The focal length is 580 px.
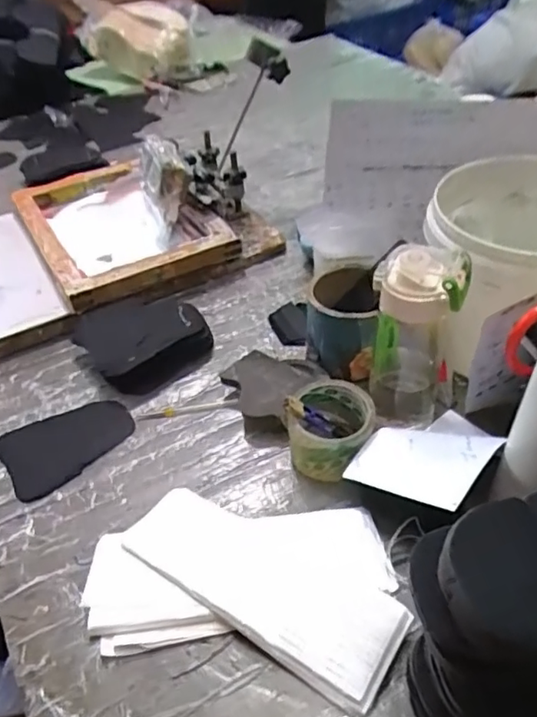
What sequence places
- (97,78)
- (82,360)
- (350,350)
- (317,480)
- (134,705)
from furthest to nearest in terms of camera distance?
(97,78) → (82,360) → (350,350) → (317,480) → (134,705)

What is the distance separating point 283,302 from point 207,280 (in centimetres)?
12.5

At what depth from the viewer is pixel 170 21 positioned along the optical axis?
4.978ft

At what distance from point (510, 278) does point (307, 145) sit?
0.761 metres

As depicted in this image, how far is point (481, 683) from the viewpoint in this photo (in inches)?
14.15

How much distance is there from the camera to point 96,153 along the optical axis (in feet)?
3.789

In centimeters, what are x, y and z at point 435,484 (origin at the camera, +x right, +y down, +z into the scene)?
(14.8, 11.2, 51.1)

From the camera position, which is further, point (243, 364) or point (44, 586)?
point (243, 364)

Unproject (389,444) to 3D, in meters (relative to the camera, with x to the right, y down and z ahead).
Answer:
(0.120, 0.085, 0.573)

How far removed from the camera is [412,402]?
0.621 metres

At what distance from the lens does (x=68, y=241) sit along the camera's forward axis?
930 mm

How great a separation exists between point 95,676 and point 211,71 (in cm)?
150.3

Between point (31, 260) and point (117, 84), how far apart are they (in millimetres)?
1016

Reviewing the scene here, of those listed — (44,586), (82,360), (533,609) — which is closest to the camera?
(533,609)

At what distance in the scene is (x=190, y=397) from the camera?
71.2 centimetres

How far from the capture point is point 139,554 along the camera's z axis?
0.540m

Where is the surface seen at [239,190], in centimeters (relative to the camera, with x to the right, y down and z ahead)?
(-5.0, -28.6, 98.8)

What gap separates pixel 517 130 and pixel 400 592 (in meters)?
0.538

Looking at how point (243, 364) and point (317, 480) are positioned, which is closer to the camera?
point (317, 480)

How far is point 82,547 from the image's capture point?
0.565 meters

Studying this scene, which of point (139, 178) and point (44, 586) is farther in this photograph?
point (139, 178)

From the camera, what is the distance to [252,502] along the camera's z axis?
1.982 ft

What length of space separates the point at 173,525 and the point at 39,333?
1.220 feet
